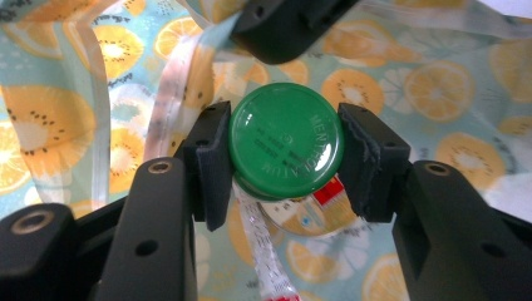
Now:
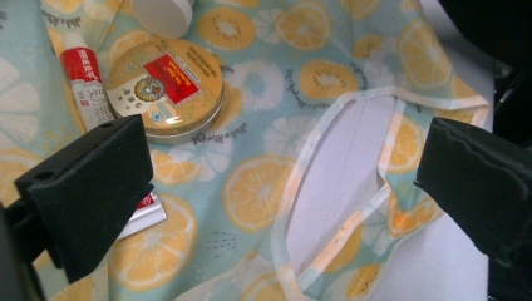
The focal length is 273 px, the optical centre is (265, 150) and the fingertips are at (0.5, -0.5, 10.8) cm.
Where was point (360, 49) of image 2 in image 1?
[511, 125]
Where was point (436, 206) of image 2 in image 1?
out of view
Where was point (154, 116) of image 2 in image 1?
[303, 219]
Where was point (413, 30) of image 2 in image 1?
out of view
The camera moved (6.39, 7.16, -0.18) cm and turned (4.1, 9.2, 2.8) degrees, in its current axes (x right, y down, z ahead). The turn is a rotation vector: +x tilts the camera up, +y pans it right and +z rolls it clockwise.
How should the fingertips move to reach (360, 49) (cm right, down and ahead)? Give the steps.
Match in image 1: (511, 125)
Lens distortion: small
With the camera's turn undone = (511, 125) rotated by (-4.1, -9.2, -2.8) degrees = (439, 137)
Disparity in y = 137 − 49 = 88 px
Pixels from centre = 137 − 150 = -13 px
Depth = (focal length × move down − pixels from centre × move ahead) / disparity = (273 × 7.16 − (-13) × (-0.18)) / 88 = (1954.68 − 2.34) / 88 = 1952.34 / 88 = 22.2 cm
Right of the camera = (x − centre x) × depth / focal length = (360 − 265) × 22.2 / 273 = 7.7 cm
Down from the camera = (y − centre y) × depth / focal length = (49 − 150) × 22.2 / 273 = -8.2 cm
Offset = (right, down, depth) − fingertips = (7.7, -8.2, 22.2) − (0.5, -0.5, 10.8) = (7.2, -7.7, 11.4) cm
Would closing now pinch that exact spot? no
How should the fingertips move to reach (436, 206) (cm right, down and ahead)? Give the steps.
Match in image 1: out of view, so can't triangulate
Depth ≈ 17.8 cm
Right of the camera = (x − centre x) × depth / focal length = (436 − 265) × 17.8 / 273 = 11.1 cm
Down from the camera = (y − centre y) × depth / focal length = (206 − 150) × 17.8 / 273 = 3.7 cm
Offset = (right, down, depth) − fingertips = (11.1, 3.7, 17.8) − (0.5, -0.5, 10.8) = (10.6, 4.2, 7.0) cm
Would closing now pinch that exact spot? no
